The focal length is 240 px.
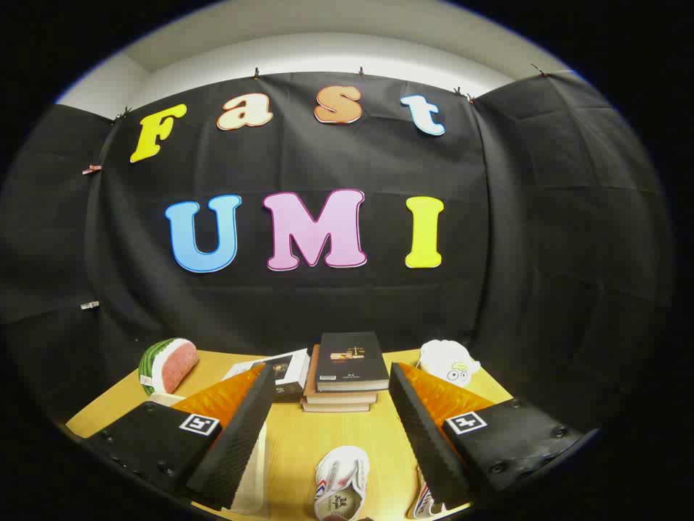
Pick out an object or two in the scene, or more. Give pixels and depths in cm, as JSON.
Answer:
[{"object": "wooden table", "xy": [330, 441], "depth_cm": 36.0}]

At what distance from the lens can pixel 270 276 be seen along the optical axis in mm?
848

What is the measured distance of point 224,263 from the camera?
0.82m

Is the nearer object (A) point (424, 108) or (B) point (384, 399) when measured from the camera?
(B) point (384, 399)

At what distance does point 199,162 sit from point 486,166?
4.176 ft

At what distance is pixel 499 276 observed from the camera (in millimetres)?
948

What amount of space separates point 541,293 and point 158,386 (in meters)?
1.43

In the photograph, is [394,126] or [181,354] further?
[394,126]

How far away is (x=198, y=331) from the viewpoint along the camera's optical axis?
0.82m

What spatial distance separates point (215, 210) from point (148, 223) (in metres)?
0.35

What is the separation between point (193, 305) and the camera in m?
0.81

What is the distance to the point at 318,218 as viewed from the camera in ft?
2.78

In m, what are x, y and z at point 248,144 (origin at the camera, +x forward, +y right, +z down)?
(0.769, -0.380, -0.529)

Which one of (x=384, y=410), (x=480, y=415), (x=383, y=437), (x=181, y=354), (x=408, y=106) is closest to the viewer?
(x=480, y=415)

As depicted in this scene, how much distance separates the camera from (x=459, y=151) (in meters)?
0.89

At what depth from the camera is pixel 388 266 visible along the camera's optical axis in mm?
910

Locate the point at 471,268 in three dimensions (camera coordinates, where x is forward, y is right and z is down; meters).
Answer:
(0.970, 0.565, 0.038)

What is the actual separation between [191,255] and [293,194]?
19.35 inches
